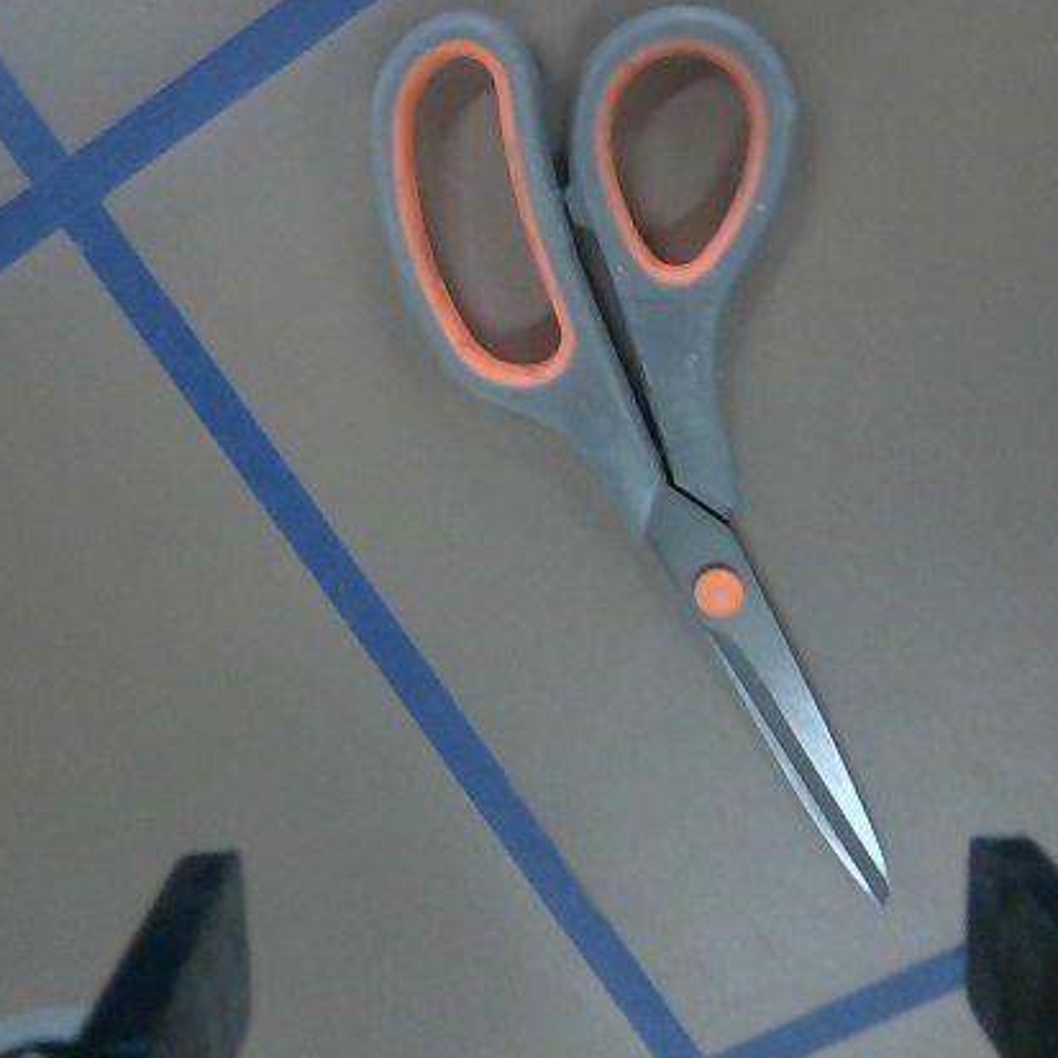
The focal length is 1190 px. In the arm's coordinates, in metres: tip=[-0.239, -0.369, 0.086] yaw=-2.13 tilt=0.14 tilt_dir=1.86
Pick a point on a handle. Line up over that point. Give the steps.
Handle: at (575, 390)
Where the gripper would land: (610, 631)
Offset right in the picture ≈ -0.006 m
Offset up in the picture ≈ 0.054 m
Picture right, in the arm's axes = (cos(yaw), sin(yaw)) = (cos(-2.13), sin(-2.13)) = (-0.531, -0.848)
Picture up, in the arm's axes = (-sin(yaw), cos(yaw)) = (0.848, -0.531)
Move = offset right × picture right + offset up × picture up = -0.006 × (-0.531, -0.848) + 0.054 × (0.848, -0.531) = (0.049, -0.024) m
Goal = tip + move = (-0.239, -0.369) + (0.049, -0.024) = (-0.190, -0.393) m
Distance to move = √(0.049² + (-0.024)²) = 0.055 m
Lined up already (within 0.02 m)? 0.055 ≥ 0.02, so no
